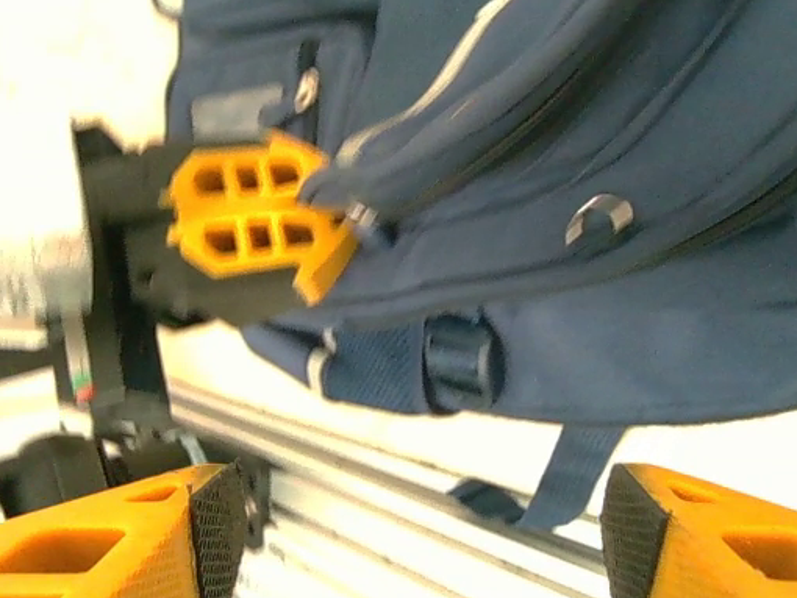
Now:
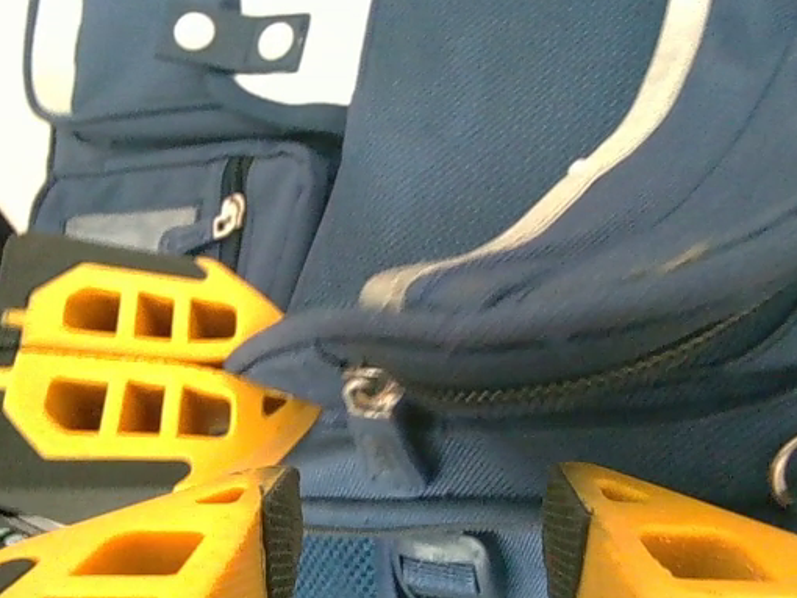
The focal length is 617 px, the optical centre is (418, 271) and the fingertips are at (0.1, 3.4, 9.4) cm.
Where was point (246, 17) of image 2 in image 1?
out of view
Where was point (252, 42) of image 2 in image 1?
out of view
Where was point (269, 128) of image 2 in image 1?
[329, 11]
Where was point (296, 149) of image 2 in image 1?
[349, 27]
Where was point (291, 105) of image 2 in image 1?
out of view
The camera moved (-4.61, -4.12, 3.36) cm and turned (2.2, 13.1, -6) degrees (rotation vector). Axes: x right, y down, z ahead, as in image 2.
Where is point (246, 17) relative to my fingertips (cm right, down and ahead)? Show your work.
In image 1: out of view, so can't triangulate
Estimated depth ≈ 23.4 cm
Right of the camera = (x − centre x) × depth ÷ focal length = (246 − 418) × 23.4 ÷ 617 = -6.5 cm
Down from the camera = (y − centre y) × depth ÷ focal length = (17 − 271) × 23.4 ÷ 617 = -9.6 cm
Offset = (right, down, depth) − fingertips = (-6.5, -9.6, 23.4) − (0.1, 3.4, 9.4) = (-6.6, -13.0, 14.0) cm
Is that point where the fingertips would close? no
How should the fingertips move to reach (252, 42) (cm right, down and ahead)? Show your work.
In image 1: out of view, so can't triangulate
Estimated depth ≈ 22.9 cm
Right of the camera = (x − centre x) × depth ÷ focal length = (252 − 418) × 22.9 ÷ 617 = -6.2 cm
Down from the camera = (y − centre y) × depth ÷ focal length = (42 − 271) × 22.9 ÷ 617 = -8.5 cm
Offset = (right, down, depth) − fingertips = (-6.2, -8.5, 22.9) − (0.1, 3.4, 9.4) = (-6.3, -11.9, 13.5) cm
Is that point where the fingertips would close? no
